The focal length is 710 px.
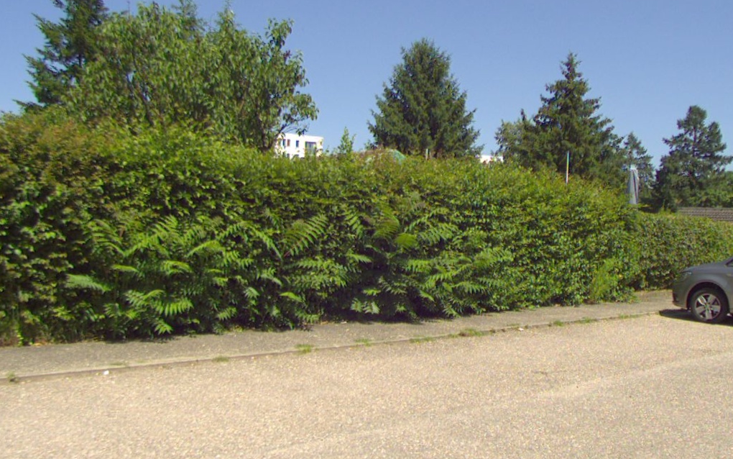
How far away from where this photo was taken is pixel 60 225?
25.3ft

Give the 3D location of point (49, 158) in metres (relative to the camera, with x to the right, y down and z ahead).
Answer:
(-3.39, -0.72, 7.66)

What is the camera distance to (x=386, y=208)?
1027cm

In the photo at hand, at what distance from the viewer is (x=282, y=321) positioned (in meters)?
9.31

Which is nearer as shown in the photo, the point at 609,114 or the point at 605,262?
the point at 605,262

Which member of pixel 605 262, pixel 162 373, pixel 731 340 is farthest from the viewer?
pixel 605 262

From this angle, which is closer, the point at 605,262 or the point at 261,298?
the point at 261,298

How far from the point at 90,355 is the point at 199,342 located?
1241mm

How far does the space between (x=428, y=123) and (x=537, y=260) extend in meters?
30.1

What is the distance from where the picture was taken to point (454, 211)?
38.1ft

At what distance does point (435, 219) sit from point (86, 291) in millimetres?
5387

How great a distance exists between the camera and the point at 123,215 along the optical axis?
798 cm

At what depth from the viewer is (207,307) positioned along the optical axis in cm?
884

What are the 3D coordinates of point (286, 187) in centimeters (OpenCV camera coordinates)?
(-108, -54, 963)

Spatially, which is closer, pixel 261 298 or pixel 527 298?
pixel 261 298

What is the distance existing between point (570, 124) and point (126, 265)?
38.2 m

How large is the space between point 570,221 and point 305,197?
6407 millimetres

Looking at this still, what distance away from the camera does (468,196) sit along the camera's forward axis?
11.6m

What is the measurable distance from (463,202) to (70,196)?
6155mm

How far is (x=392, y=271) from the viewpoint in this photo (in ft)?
34.9

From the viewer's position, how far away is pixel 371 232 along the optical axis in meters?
10.7

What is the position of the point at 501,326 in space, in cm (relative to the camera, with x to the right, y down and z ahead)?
(195, 135, 1025)

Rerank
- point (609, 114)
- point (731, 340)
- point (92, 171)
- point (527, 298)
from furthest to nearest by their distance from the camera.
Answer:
1. point (609, 114)
2. point (527, 298)
3. point (731, 340)
4. point (92, 171)
